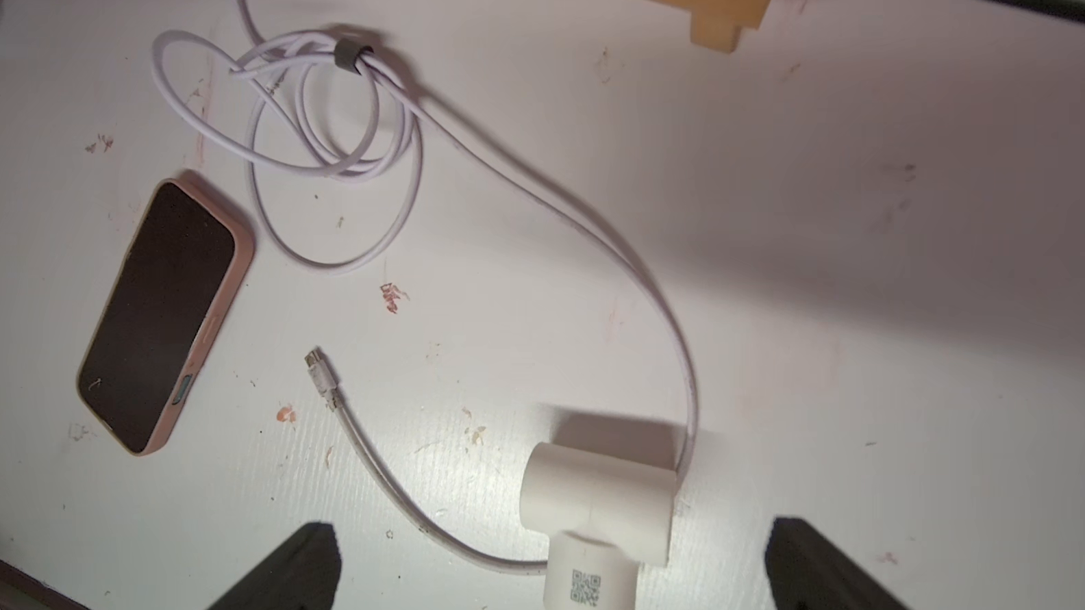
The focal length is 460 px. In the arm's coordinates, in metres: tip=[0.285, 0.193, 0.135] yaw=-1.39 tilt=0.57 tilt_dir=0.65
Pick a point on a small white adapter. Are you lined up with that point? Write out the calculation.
Small white adapter: at (597, 501)
Spot straight below the gripper: (622, 413)
Offset right in the picture ~ -0.007 m
Offset up in the picture ~ -0.026 m
Picture right, in the arm's axes = (cos(yaw), sin(yaw)) = (cos(-1.39), sin(-1.39)) = (0.180, -0.984)
Picture up, in the arm's axes = (-sin(yaw), cos(yaw)) = (0.984, 0.180)
Move = offset right * picture right + offset up * picture up = -0.007 * (0.180, -0.984) + (-0.026) * (0.984, 0.180) = (-0.027, 0.002) m
Goal = tip + move = (0.285, 0.193) + (-0.027, 0.002) = (0.258, 0.195) m
Distance to move = sqrt((-0.027)**2 + 0.002**2) = 0.027 m
Lined up (within 0.02 m)? 0.027 >= 0.02, so no
